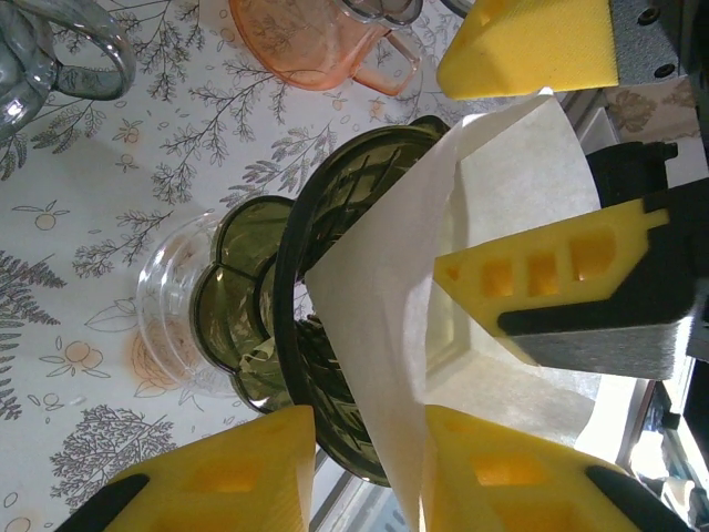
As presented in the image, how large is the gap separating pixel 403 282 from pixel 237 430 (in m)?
0.044

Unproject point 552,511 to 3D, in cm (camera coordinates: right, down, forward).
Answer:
(2.6, 3.3, 5.8)

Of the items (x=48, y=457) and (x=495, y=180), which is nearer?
(x=495, y=180)

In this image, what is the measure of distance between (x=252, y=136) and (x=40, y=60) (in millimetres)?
119

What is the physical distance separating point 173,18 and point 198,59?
26 millimetres

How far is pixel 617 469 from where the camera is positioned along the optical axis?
6.3cm

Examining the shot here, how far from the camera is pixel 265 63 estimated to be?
0.288 metres

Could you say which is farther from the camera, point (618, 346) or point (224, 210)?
point (224, 210)

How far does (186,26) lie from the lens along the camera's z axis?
0.860 ft

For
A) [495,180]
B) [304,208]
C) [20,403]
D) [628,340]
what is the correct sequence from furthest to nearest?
1. [20,403]
2. [495,180]
3. [304,208]
4. [628,340]

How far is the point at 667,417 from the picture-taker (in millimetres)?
672

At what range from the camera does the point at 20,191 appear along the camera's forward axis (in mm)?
208

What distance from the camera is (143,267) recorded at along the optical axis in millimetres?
239

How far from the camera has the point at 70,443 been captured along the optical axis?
0.213m

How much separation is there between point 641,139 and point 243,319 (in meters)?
0.701

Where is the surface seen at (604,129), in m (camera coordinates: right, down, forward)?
(0.359, -0.201, 0.625)

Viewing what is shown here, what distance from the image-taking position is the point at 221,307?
164 mm
